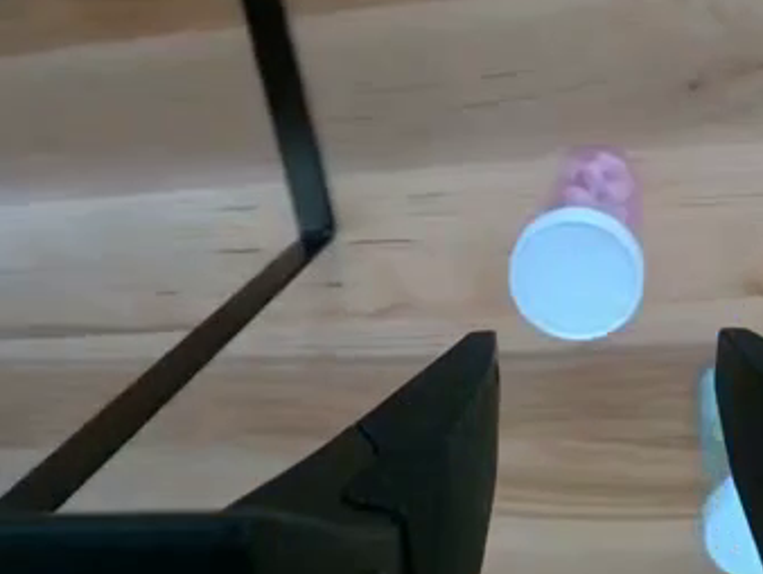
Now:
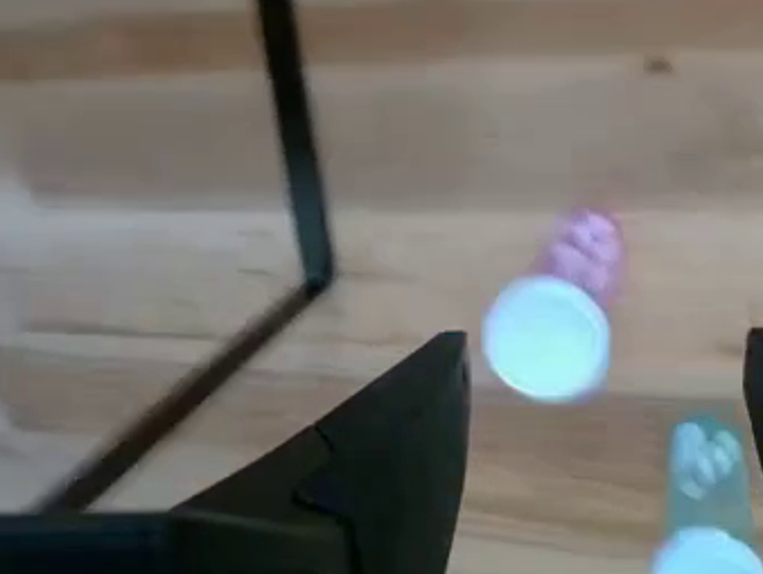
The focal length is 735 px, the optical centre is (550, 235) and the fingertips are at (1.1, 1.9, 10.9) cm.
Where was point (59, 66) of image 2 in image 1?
[11, 40]
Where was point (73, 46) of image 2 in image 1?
[25, 16]
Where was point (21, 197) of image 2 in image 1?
out of view
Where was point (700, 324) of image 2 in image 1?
[722, 259]
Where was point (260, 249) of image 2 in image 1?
[250, 225]
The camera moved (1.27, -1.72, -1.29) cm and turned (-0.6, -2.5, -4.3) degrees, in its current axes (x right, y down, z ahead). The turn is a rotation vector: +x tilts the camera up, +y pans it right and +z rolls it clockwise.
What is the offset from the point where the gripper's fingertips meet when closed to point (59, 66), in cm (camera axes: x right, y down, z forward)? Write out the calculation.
Match in image 1: (11, 40)
Lens distortion: small
With the camera's turn undone = (11, 40) rotated by (0.6, 2.5, 4.3) degrees = (73, 0)
Shift in y = 0 - 66 = -66 px
Pixels from centre = 0 - 235 = -235 px
Depth = (focal length · move down - pixels from centre · move ahead) / shift = (735 · (-1.72) - (-235) · (-1.29)) / (-66) = (-1264.2 - 303.15) / (-66) = -1567.35 / (-66) = 23.7 cm
Right of the camera ≈ -16.1 cm
Down from the camera ≈ -5.5 cm
Offset = (right, down, depth) - fingertips = (-16.1, -5.5, 23.7) - (1.1, 1.9, 10.9) = (-17.2, -7.4, 12.8) cm
Between the fingers? no
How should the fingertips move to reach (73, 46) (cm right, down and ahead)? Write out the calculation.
Match in image 1: (25, 16)
Lens distortion: small
With the camera's turn undone = (25, 16) rotated by (0.6, 2.5, 4.3) degrees = (88, -23)
Shift in y = -23 - 46 = -69 px
Pixels from centre = -23 - 235 = -258 px
Depth = (focal length · move down - pixels from centre · move ahead) / shift = (735 · (-1.72) - (-258) · (-1.29)) / (-69) = (-1264.2 - 332.82) / (-69) = -1597.02 / (-69) = 23.1 cm
Right of the camera ≈ -15.3 cm
Down from the camera ≈ -6.0 cm
Offset = (right, down, depth) - fingertips = (-15.3, -6.0, 23.1) - (1.1, 1.9, 10.9) = (-16.4, -7.9, 12.2) cm
Between the fingers? no
